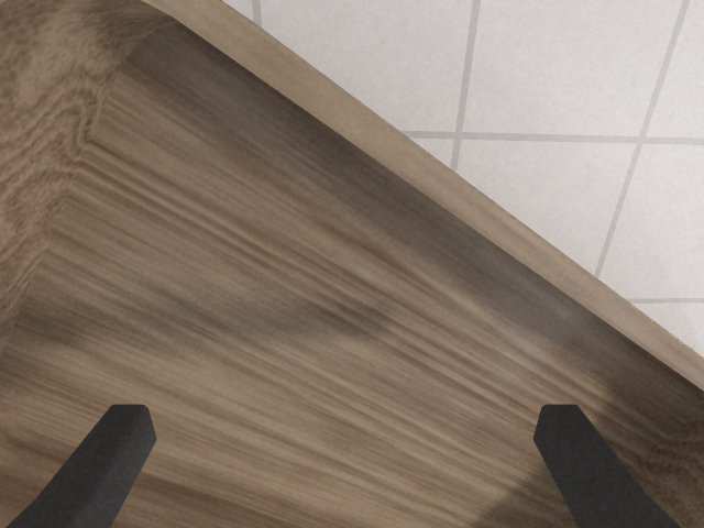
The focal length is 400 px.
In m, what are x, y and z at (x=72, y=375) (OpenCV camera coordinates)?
(-0.104, 0.041, 0.149)

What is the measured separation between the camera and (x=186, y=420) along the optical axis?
16.2 cm

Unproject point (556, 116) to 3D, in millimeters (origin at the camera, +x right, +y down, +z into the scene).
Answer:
(62, -45, 122)

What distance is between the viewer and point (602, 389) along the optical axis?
168mm

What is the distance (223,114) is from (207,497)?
163 mm

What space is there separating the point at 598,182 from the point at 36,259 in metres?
0.181

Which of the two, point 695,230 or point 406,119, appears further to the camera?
point 695,230

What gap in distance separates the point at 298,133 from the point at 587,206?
0.098 metres

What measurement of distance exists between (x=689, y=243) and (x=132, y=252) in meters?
0.191

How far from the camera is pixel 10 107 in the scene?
2.97 inches

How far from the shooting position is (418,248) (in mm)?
135

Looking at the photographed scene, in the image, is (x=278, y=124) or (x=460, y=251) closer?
(x=278, y=124)

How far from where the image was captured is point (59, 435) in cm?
16.1

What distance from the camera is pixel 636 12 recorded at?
11.1cm

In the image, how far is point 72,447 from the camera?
16.4 centimetres

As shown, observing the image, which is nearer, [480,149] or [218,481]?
[480,149]

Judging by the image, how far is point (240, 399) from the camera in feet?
0.521
